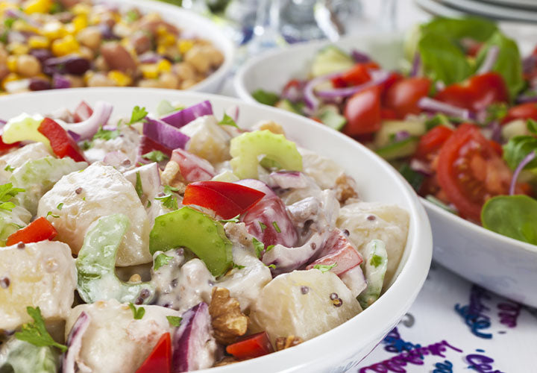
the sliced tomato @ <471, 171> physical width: 30 mm.
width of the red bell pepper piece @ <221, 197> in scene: 11 mm.
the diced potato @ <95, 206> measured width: 28 mm.
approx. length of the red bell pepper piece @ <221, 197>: 24 mm.
